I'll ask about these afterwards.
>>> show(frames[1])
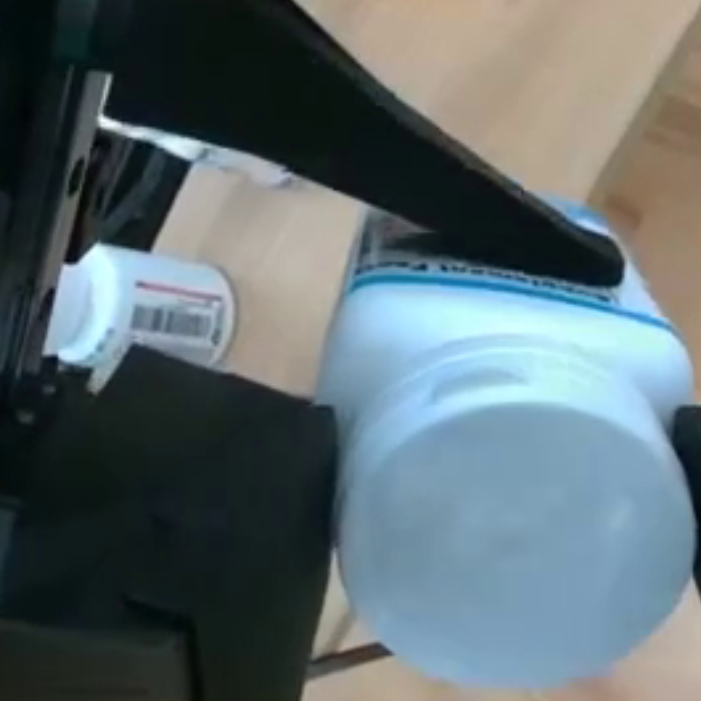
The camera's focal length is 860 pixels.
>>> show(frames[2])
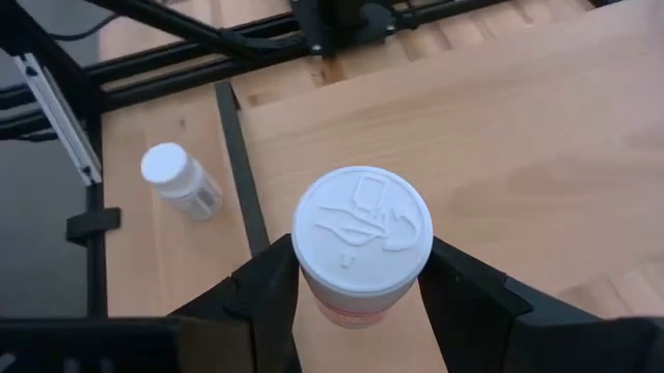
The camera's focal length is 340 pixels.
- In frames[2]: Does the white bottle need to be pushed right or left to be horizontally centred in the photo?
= right
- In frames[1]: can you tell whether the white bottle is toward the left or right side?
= right
